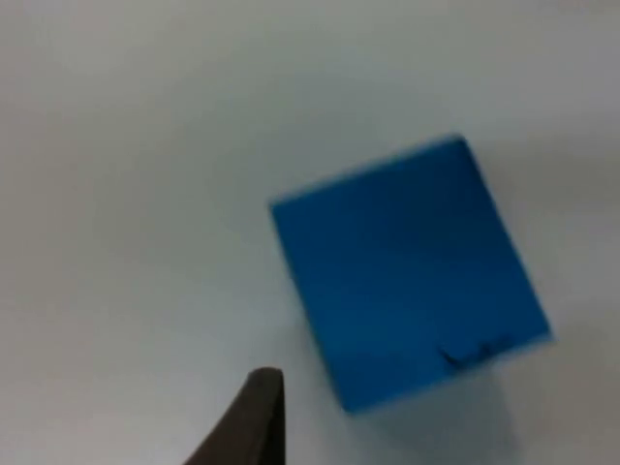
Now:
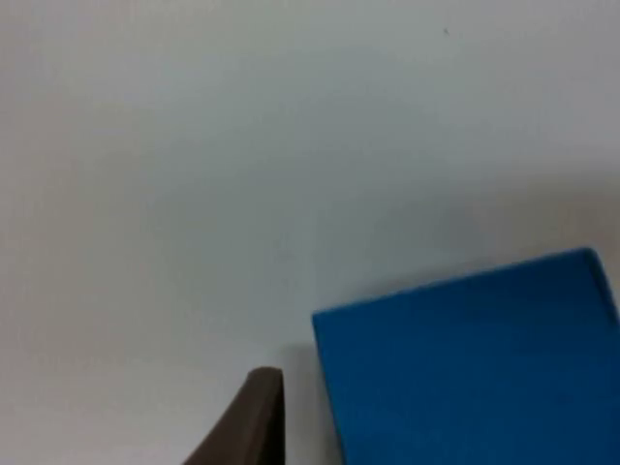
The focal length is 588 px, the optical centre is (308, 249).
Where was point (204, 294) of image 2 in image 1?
[170, 210]
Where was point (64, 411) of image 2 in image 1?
[67, 313]
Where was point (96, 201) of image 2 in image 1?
[69, 144]
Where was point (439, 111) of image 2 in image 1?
[344, 44]
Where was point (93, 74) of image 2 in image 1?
[52, 38]
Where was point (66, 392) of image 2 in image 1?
[67, 299]
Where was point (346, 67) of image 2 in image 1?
[265, 14]
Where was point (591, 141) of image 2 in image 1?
[466, 58]
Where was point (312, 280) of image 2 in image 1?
[256, 190]
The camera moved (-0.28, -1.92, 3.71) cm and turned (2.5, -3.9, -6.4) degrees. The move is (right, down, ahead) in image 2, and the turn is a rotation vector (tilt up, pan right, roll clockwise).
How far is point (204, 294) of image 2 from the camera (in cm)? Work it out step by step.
Match in image 1: (170, 210)
Lens distortion: small
Corrected for the turn = (170, 210) rotated by (-2.5, 3.9, 6.4) degrees = (216, 223)
Parallax in y = 223 - 294 = -71 px
Pixels from centre = 223 - 249 = -26 px
Depth = (focal length * move down - pixels from centre * move ahead) / parallax = (588 * (-1.92) - (-26) * 3.71) / (-71) = (-1128.96 - (-96.46)) / (-71) = -1032.5 / (-71) = 14.5 cm
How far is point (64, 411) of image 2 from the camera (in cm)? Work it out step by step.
Match in image 1: (67, 313)
Lens distortion: small
Corrected for the turn = (67, 313) rotated by (-2.5, 3.9, 6.4) degrees = (105, 313)
Parallax in y = 313 - 411 = -98 px
Pixels from centre = 313 - 249 = 64 px
Depth = (focal length * move down - pixels from centre * move ahead) / parallax = (588 * (-1.92) - 64 * 3.71) / (-98) = (-1128.96 - 237.44) / (-98) = -1366.4 / (-98) = 13.9 cm
